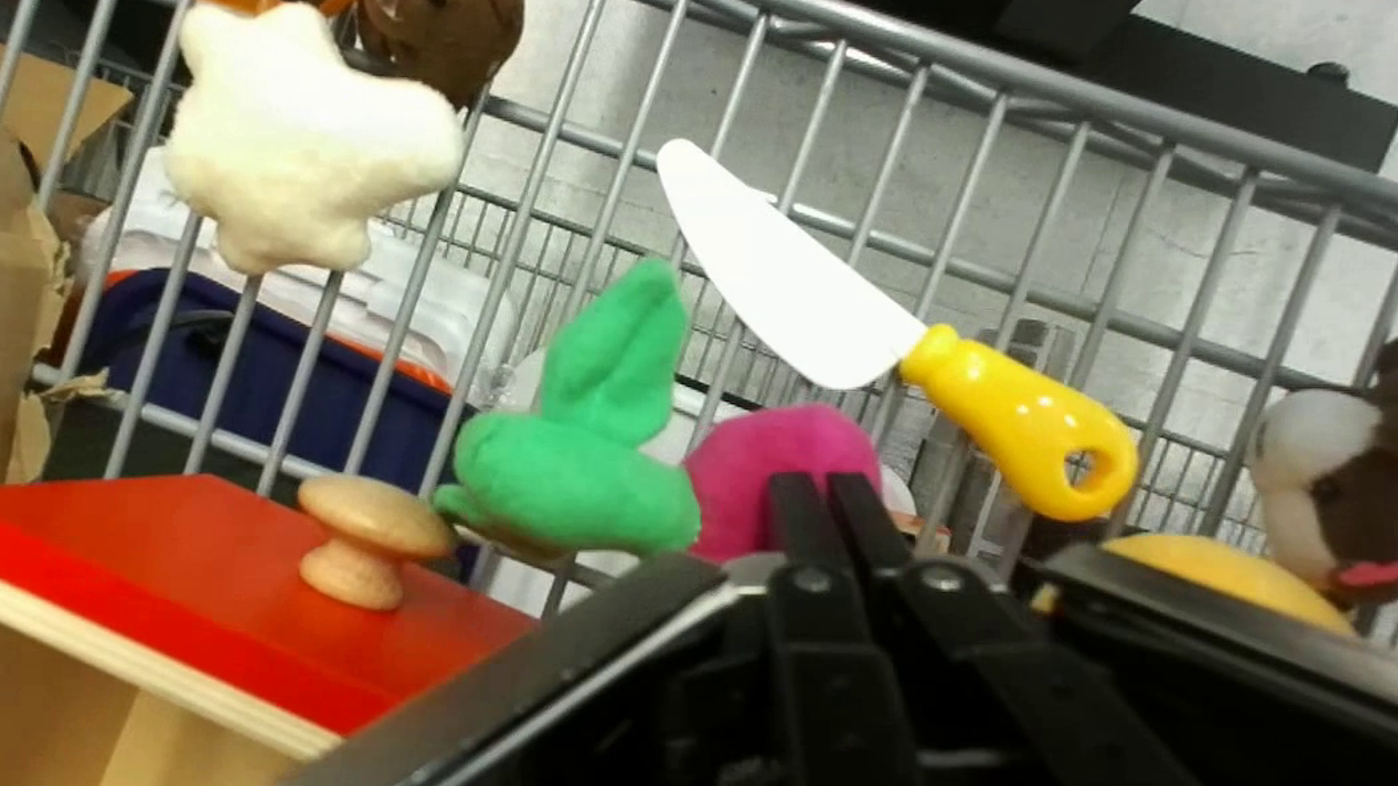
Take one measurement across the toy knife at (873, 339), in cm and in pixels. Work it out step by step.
Physical size ≈ 12.2 cm
Opposite edges: (673, 212), (1121, 498)
Size in the image = √((1121 − 673)² + (498 − 212)²) = 532 px
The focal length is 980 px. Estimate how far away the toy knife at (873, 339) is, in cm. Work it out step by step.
Depth = focal length × physical size / size in the image = 980 × 12.2 / 532 = 22.5 cm
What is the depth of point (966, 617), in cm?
12.0
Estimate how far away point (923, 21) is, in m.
0.85
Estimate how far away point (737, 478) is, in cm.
18.1
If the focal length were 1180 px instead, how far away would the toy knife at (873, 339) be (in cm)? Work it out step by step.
Depth = focal length × physical size / size in the image = 1180 × 12.2 / 532 = 27.1 cm
